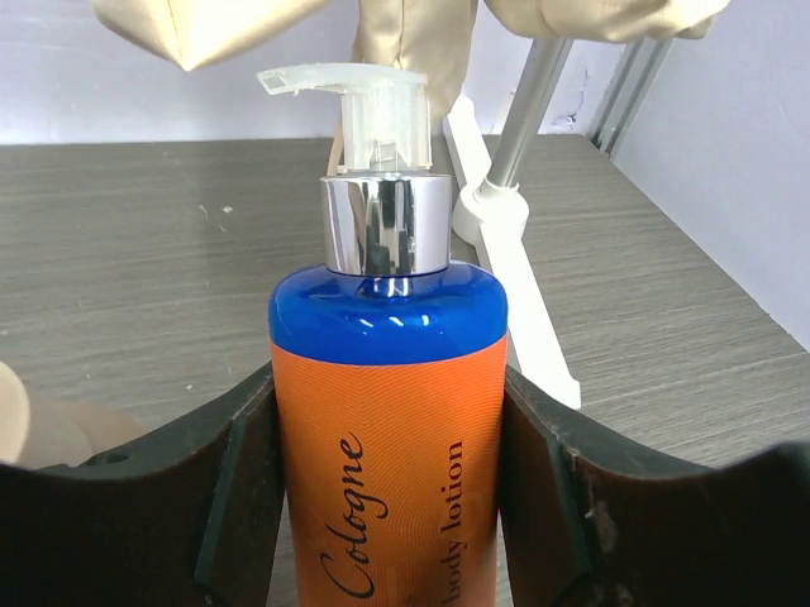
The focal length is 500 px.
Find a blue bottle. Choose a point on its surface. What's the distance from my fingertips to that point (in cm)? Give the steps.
Where the fingertips would meet: at (390, 368), depth ≈ 14.9 cm
Blue bottle: at (389, 331), depth ≈ 9.2 cm
Forward = object depth - fingertip depth = 9.2 - 14.9 = -5.7 cm
Right of the fingertips ≈ 0.1 cm
Down from the fingertips ≈ -1.4 cm
Straight-line distance = √(forward² + right² + down²) = √((-5.7)² + 0.1² + (-1.4)²) = 5.9 cm
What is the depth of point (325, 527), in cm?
10.6
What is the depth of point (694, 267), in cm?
41.4
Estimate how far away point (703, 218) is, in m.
0.483
